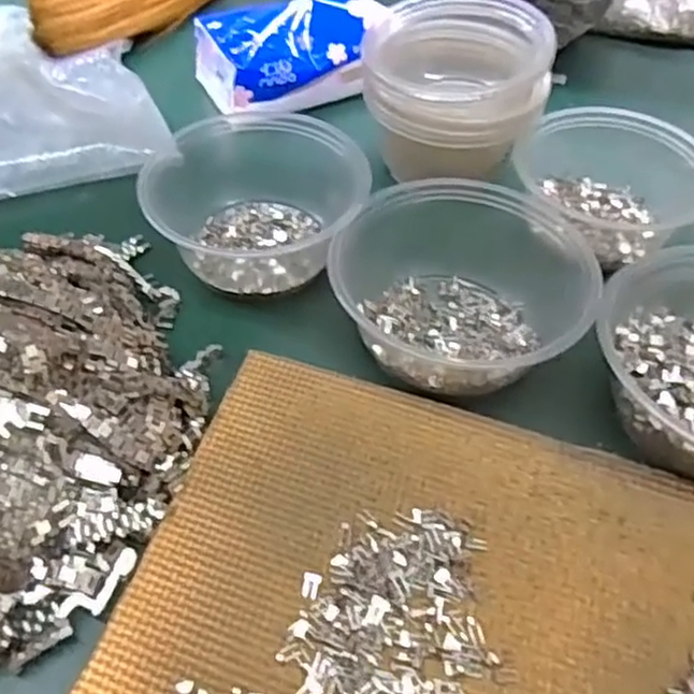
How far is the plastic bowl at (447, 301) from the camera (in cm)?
40.9
